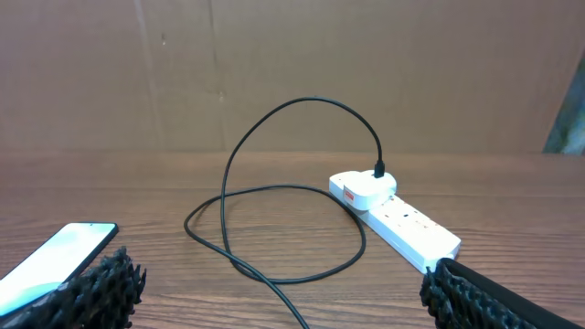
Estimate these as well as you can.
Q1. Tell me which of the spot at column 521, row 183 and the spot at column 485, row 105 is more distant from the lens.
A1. the spot at column 485, row 105

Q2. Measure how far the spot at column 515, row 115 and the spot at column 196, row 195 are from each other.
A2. approximately 61.7 cm

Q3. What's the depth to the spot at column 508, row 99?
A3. approximately 56.1 cm

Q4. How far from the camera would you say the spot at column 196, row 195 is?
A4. approximately 48.2 cm

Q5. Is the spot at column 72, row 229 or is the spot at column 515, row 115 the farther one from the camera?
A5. the spot at column 515, row 115

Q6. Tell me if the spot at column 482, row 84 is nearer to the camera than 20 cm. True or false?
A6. false

